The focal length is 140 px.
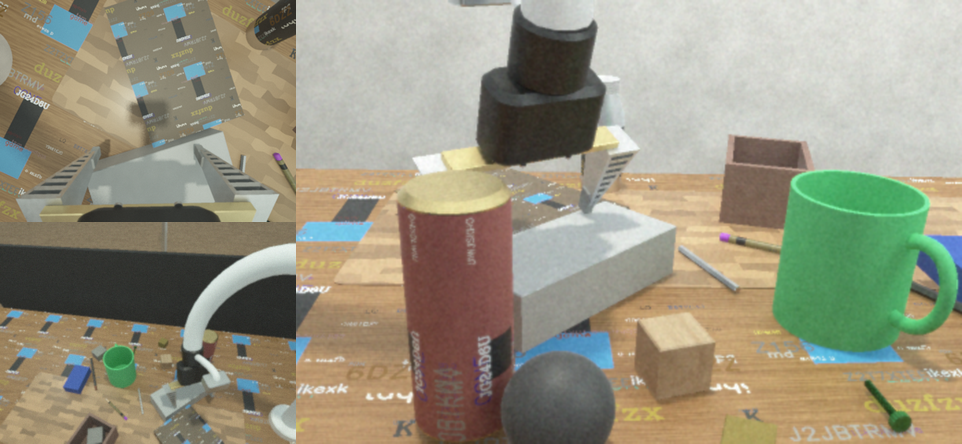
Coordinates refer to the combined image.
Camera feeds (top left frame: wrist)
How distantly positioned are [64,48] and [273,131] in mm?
316

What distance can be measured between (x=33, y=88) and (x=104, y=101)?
96 mm

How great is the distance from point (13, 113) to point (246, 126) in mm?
322

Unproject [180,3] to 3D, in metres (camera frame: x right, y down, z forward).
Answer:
(0.039, -0.129, 0.170)

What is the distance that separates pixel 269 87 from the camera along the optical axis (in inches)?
7.92

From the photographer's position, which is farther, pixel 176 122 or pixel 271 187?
pixel 271 187

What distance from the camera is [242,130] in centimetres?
20.1

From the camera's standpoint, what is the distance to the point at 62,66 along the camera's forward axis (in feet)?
0.622

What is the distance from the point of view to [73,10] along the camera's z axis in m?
0.189

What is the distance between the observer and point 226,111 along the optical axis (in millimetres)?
175

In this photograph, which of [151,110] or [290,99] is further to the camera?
[290,99]

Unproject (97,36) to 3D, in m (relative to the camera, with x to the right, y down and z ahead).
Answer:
(-0.068, -0.101, 0.190)

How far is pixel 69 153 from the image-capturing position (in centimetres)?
19.2

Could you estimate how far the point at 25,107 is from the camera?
189mm

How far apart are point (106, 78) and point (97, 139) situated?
0.084 m

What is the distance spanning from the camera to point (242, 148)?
201 millimetres
